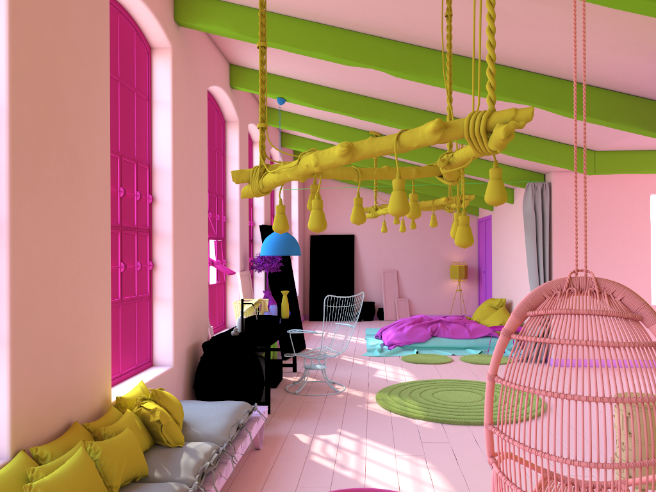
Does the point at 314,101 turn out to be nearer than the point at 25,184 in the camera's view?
No

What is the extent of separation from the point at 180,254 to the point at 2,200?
251 centimetres

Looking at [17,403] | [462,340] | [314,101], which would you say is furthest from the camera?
[462,340]

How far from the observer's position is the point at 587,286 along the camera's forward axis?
2.54m

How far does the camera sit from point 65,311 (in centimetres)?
332

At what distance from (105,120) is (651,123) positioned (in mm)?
4386

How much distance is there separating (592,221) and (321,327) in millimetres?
6586

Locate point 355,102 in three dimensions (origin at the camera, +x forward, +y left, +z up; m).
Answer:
(7.06, -0.34, 1.87)

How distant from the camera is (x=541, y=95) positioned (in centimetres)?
491

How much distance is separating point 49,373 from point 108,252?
38.7 inches

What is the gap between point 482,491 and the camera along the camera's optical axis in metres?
4.09

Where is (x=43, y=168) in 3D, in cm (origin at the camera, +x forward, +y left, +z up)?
(311, 155, 46)

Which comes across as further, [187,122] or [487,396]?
[187,122]

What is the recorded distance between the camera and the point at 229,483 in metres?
4.25

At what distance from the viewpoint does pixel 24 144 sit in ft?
9.61

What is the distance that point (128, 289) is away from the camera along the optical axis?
4672mm

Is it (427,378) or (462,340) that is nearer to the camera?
(427,378)

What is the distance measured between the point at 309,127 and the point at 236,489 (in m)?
6.26

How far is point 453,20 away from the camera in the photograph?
14.2ft

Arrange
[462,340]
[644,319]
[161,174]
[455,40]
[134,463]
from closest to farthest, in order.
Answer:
[644,319]
[134,463]
[455,40]
[161,174]
[462,340]

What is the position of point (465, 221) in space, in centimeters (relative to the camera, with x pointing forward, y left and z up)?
(300, -73, 17)

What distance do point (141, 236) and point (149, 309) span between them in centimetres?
67

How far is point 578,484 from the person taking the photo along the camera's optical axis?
2936mm
